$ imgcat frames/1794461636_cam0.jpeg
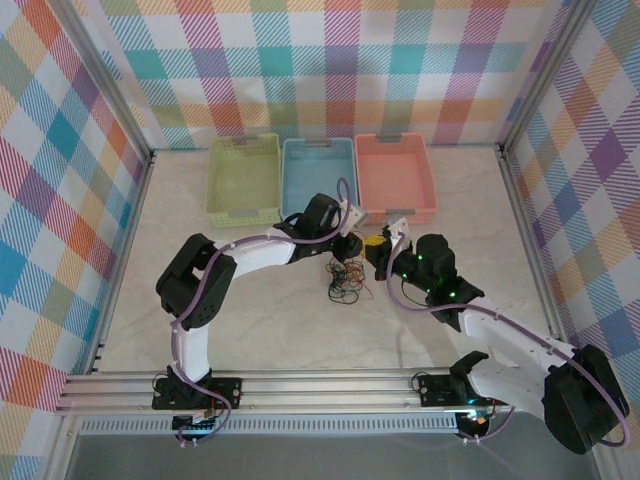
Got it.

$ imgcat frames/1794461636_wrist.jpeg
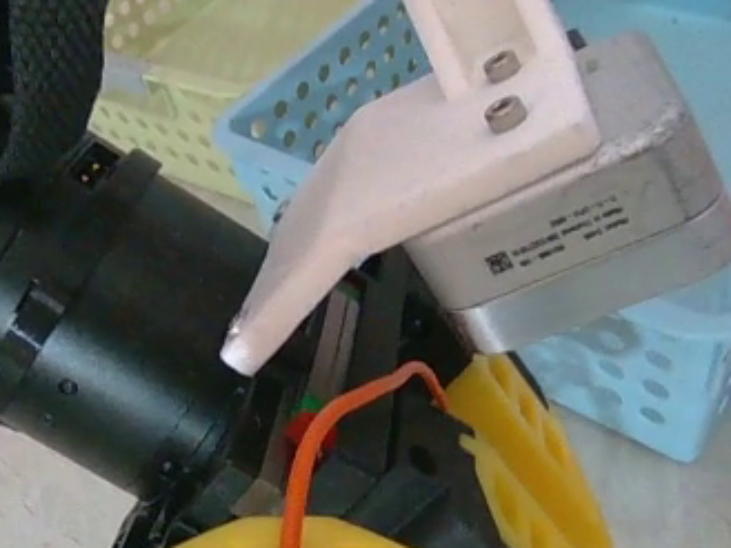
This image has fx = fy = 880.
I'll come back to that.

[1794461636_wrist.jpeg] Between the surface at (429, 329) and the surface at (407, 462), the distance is 0.04 metres.
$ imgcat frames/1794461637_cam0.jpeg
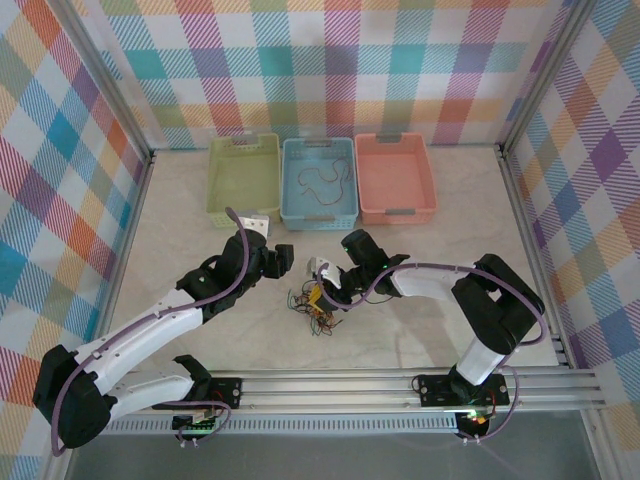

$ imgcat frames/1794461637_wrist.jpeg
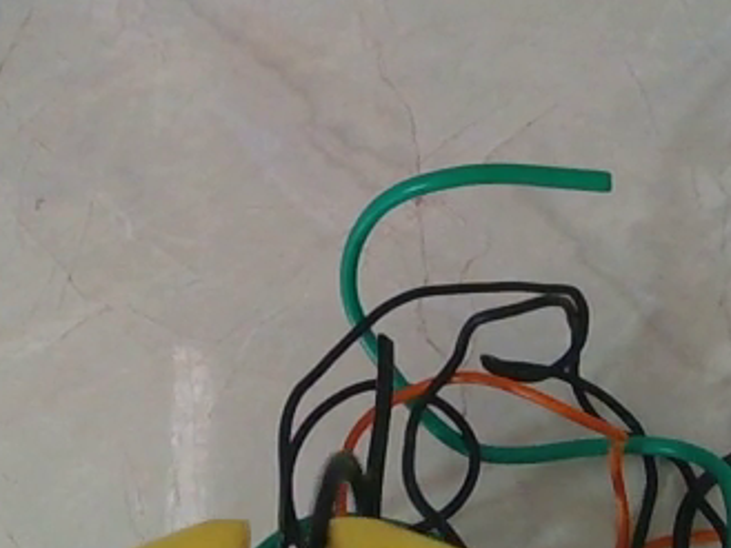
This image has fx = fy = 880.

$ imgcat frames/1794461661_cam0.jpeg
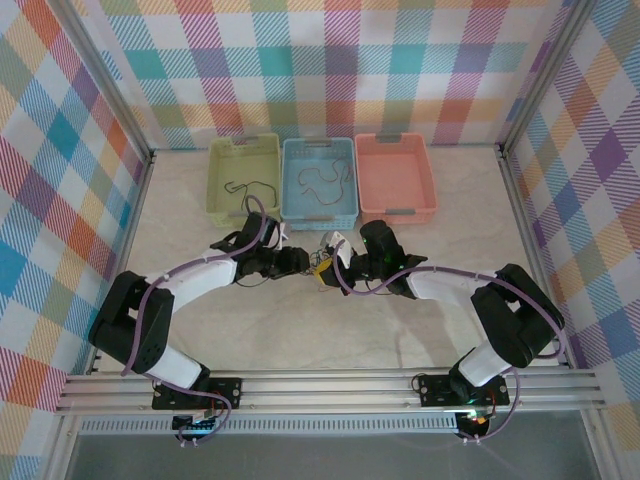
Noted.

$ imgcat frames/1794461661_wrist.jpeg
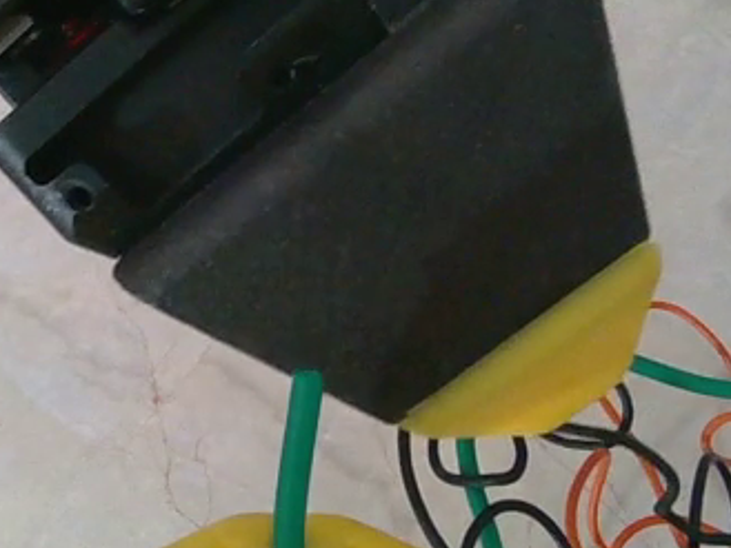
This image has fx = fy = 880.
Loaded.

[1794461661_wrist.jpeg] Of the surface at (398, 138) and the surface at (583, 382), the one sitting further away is the surface at (583, 382).
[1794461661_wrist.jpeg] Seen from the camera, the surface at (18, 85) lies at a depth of 0.09 metres.
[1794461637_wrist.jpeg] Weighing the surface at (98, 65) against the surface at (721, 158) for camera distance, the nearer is the surface at (721, 158).
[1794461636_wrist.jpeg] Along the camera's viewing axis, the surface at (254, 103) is 0.35 metres out.
